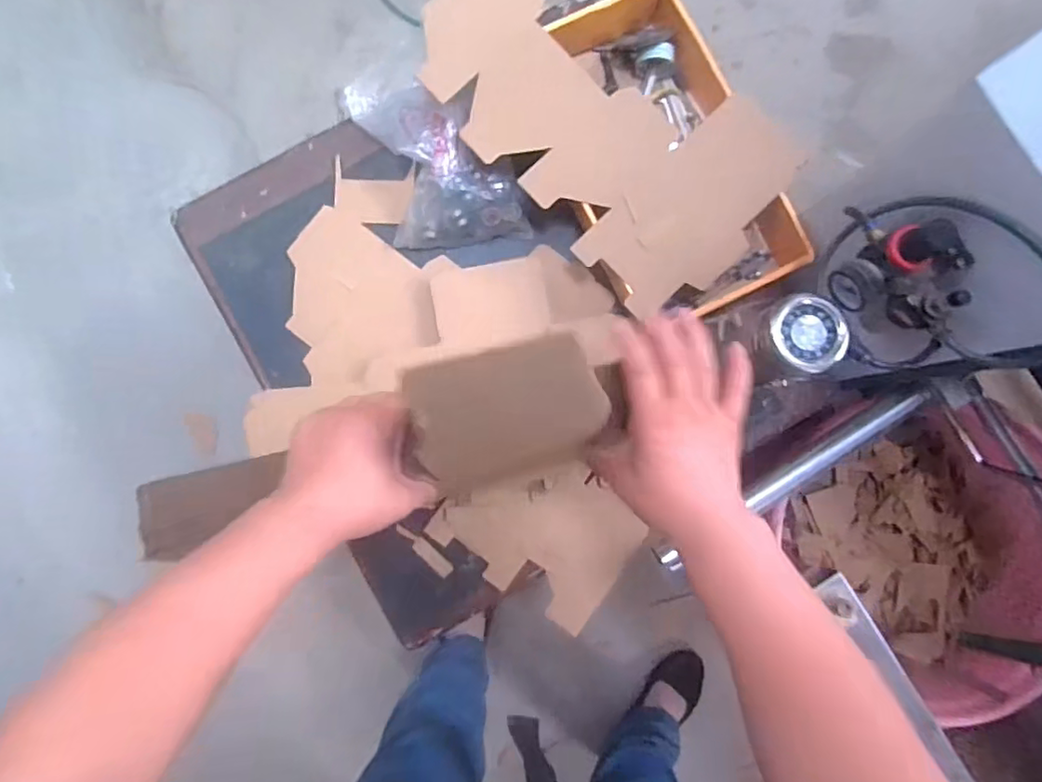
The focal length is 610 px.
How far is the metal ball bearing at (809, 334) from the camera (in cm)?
50.5
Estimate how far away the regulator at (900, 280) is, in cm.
50.9
